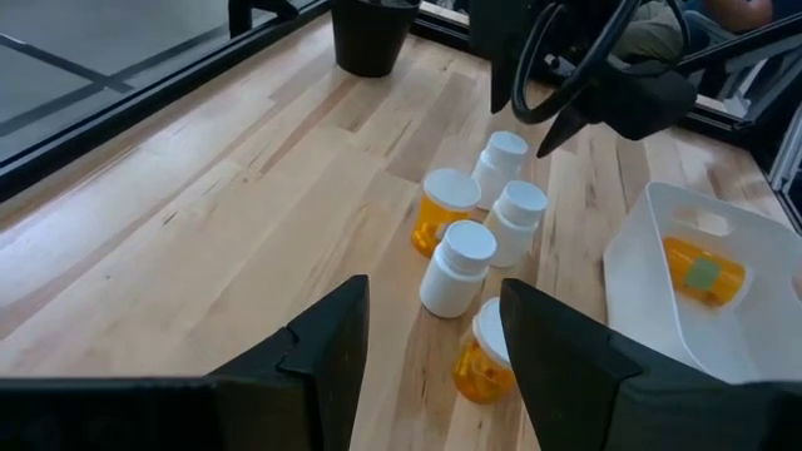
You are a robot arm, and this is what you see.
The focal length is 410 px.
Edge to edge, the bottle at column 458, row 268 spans 3.8cm.
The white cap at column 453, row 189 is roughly 4.5cm across.
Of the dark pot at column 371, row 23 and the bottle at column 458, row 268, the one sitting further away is the dark pot.
